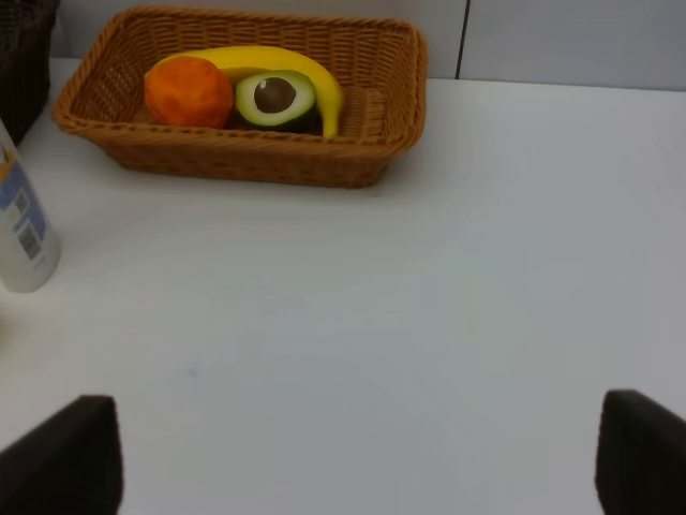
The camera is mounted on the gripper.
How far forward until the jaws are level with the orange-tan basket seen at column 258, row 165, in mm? Approx. 427 millimeters.
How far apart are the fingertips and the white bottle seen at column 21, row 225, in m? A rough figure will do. Approx. 0.40 meters.
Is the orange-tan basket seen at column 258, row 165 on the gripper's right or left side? Left.
